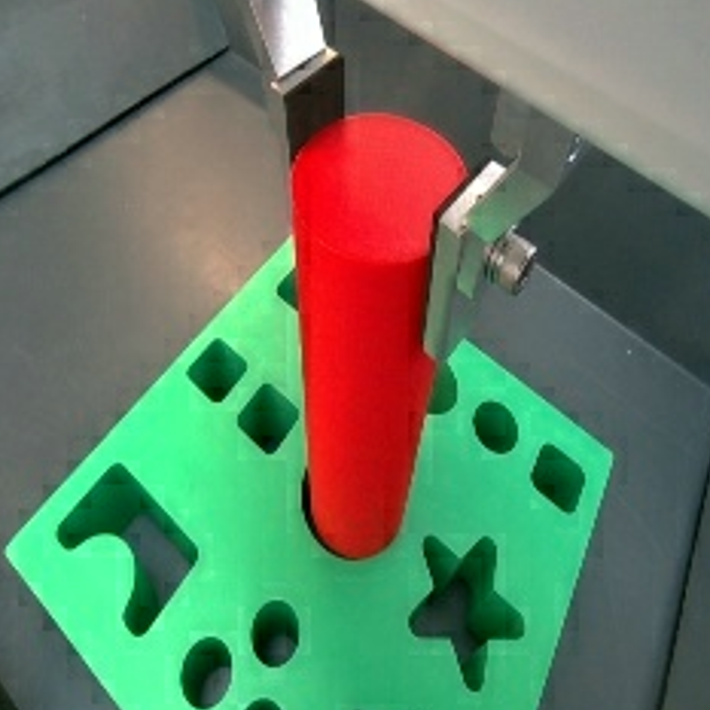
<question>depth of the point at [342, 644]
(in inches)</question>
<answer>It's about 8.5 in away.</answer>
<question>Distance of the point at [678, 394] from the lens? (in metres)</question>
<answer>Looks like 0.368 m.</answer>
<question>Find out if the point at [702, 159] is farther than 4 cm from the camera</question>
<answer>Yes.</answer>
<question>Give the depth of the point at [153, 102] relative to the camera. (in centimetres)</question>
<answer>That's 47.4 cm.</answer>
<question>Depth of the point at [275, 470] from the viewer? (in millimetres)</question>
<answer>I'd say 251 mm.</answer>
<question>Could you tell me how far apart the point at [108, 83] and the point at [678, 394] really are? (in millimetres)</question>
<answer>Estimated: 535 mm.</answer>
